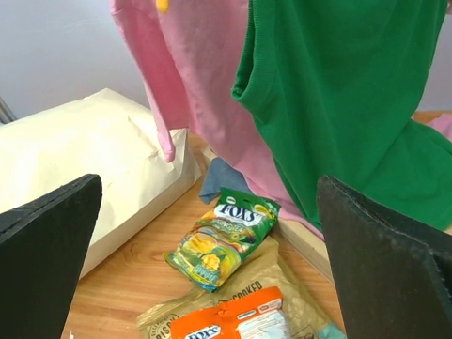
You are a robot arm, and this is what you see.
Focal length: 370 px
1. Relative to the gripper in the camera image, which side does the tan packet at 264,269 leave unoccupied, right or left?
Left
2. If a perception system reported the tan packet at 264,269's side relative to the gripper in the camera view with left and right swapped by a bug, which side would it report, right or left?
Left
